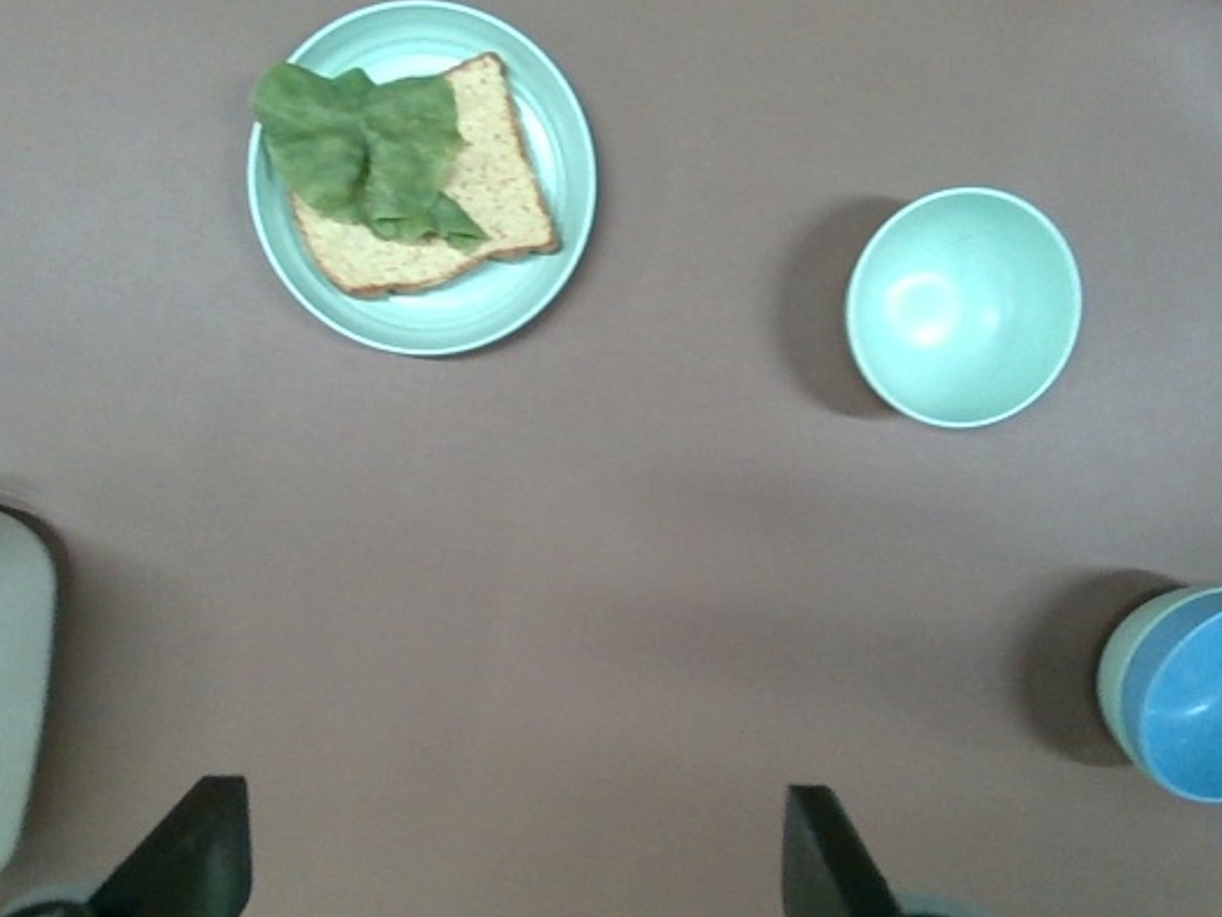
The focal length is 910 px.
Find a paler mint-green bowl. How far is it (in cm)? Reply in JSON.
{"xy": [967, 294], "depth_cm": 56.1}
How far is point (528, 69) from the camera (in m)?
0.526
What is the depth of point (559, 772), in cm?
59.7
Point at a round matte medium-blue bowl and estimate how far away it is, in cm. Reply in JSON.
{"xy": [1211, 667], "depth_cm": 58.8}
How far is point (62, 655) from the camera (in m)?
0.576
